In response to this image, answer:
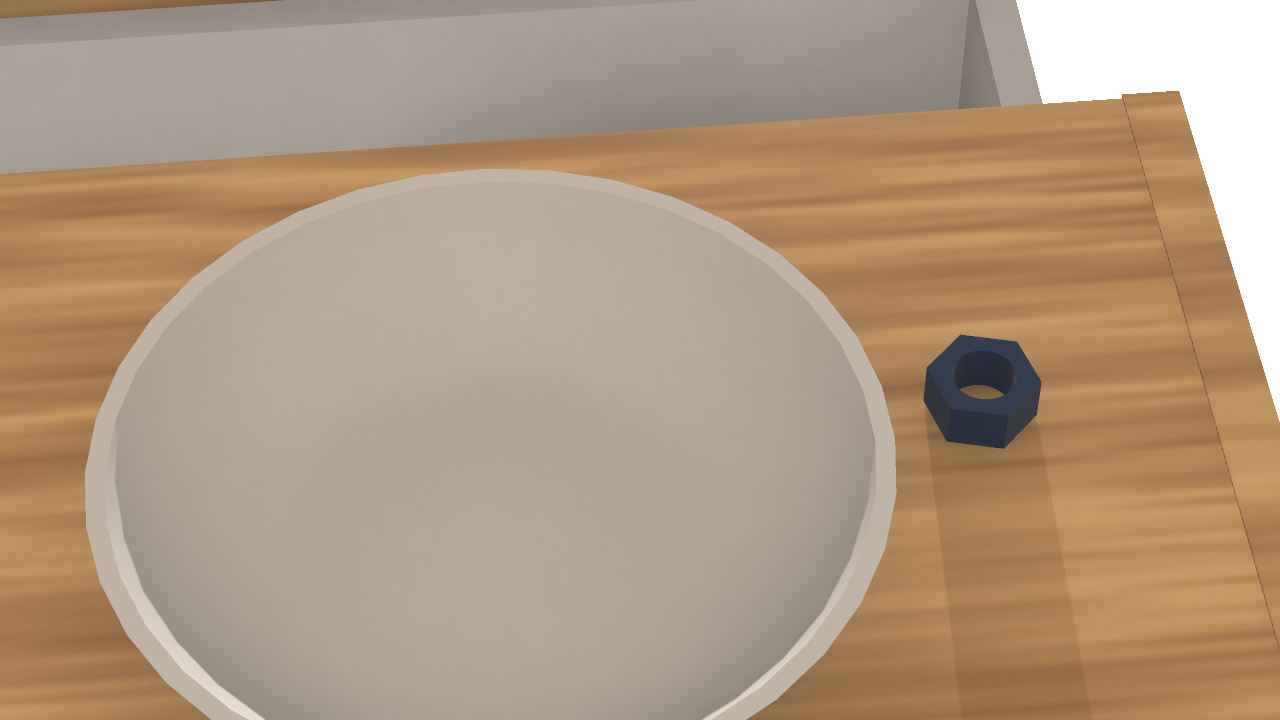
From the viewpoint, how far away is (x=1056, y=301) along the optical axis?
507 mm

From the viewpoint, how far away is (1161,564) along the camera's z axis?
470 millimetres

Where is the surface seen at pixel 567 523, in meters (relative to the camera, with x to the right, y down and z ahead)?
(-0.011, 0.026, 0.471)

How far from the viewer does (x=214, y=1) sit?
23.37 inches

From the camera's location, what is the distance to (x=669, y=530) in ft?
1.541

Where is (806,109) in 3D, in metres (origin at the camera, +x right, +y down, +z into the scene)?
(0.034, -0.051, 0.620)

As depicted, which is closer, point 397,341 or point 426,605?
point 426,605

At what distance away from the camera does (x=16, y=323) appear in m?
0.504

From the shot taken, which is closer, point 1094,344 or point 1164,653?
point 1164,653

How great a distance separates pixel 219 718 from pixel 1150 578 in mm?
147

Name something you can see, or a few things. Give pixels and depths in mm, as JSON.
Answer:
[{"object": "bowl", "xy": [491, 462], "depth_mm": 479}]

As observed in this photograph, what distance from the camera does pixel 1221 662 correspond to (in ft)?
1.501

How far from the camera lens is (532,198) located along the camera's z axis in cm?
49.1

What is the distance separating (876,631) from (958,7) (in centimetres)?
18.2

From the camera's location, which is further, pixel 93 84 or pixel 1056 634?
pixel 93 84

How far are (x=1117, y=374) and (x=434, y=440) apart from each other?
0.370ft

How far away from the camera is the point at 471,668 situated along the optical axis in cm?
45.2
